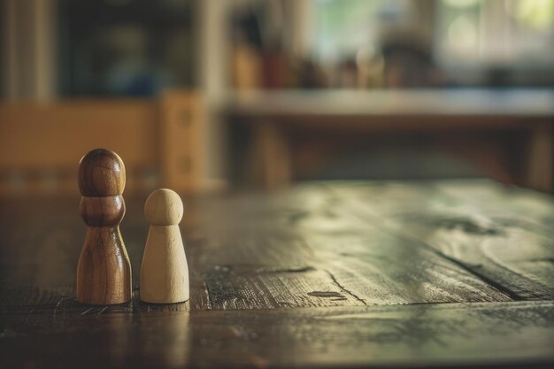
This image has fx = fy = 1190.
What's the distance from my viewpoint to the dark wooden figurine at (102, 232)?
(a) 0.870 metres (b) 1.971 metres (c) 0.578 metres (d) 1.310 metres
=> (c) 0.578 metres
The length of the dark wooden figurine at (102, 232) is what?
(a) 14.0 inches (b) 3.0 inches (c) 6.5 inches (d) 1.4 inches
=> (b) 3.0 inches
